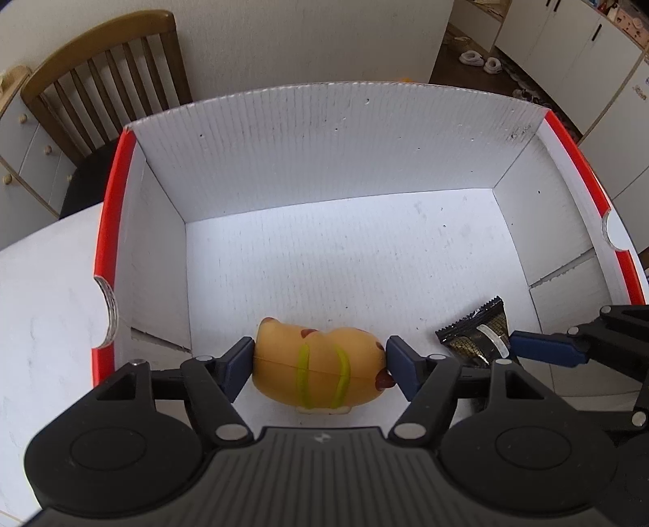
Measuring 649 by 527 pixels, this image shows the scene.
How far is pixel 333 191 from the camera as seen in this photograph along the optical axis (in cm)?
22.3

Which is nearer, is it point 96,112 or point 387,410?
point 387,410

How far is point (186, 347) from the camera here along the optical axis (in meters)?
0.181

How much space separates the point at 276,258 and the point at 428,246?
0.385 feet

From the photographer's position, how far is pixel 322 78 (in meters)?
0.876

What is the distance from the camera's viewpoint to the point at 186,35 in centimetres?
57.1

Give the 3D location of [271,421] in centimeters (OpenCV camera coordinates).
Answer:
(-3.2, 9.8, 17.7)

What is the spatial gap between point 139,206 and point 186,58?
80.4 centimetres

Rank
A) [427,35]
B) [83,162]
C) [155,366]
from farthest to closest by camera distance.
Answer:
[427,35] > [83,162] > [155,366]

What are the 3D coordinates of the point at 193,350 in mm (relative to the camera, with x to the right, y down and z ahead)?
(-88, 56, 191)

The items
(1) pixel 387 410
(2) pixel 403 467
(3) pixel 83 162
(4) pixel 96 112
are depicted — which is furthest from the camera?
(3) pixel 83 162

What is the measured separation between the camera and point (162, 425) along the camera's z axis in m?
0.057

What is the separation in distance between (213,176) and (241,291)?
8.2cm

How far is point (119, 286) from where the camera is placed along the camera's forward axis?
10.9cm

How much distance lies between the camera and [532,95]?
1.468 m

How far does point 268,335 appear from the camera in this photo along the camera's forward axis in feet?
0.467

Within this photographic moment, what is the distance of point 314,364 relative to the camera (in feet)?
0.434

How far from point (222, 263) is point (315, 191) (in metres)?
0.087

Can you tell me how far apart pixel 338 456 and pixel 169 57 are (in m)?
0.824

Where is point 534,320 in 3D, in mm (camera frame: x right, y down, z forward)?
(181, 42, 208)

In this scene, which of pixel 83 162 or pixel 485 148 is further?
pixel 83 162

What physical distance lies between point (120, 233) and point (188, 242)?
0.105 meters

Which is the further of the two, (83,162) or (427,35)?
(427,35)
